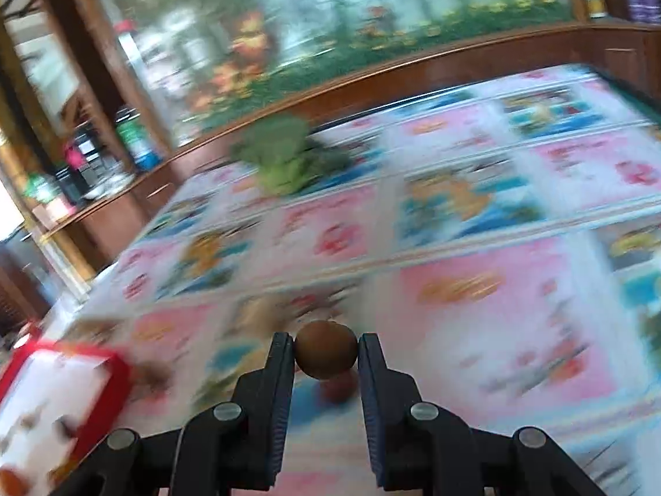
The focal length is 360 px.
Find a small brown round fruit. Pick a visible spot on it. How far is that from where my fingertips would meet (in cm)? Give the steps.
Where the fingertips would meet: at (328, 349), depth ≈ 12.9 cm
Small brown round fruit: at (324, 346), depth ≈ 11.4 cm
Forward = object depth - fingertip depth = 11.4 - 12.9 = -1.5 cm
Right of the fingertips ≈ -0.1 cm
Down from the fingertips ≈ -0.5 cm
Distance = √(forward² + right² + down²) = √((-1.5)² + (-0.1)² + (-0.5)²) = 1.6 cm
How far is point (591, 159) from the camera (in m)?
0.264
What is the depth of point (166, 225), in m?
0.567
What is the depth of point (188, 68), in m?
1.257
